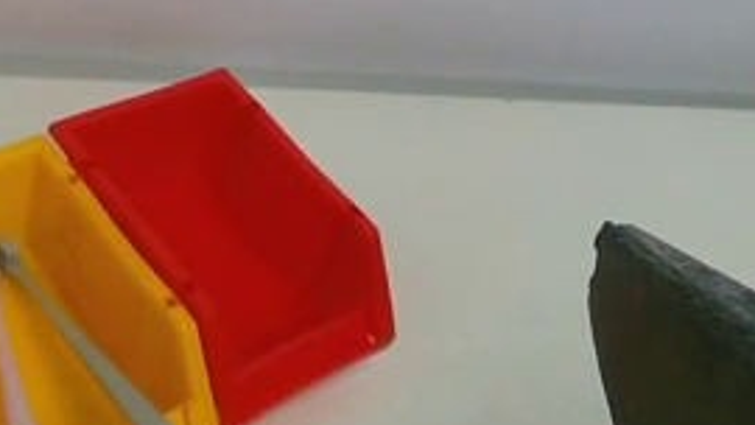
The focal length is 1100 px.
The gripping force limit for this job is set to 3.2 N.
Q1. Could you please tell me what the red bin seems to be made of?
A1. The red bin seems to be made of plastic.

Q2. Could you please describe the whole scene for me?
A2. A red open bin sits beside a yellow one on a pale, plain surface, and the yellow one is partly cut off by the left edge. A thin, pale strip-like object crosses the yellow bin. A dark, rough-looking shape, probably part of the gripper, comes in from the lower right.

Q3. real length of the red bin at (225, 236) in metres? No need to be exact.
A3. 0.18 metres

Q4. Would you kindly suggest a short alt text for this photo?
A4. Two colourful open bins on a pale surface

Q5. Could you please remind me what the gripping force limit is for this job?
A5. 3.2 N

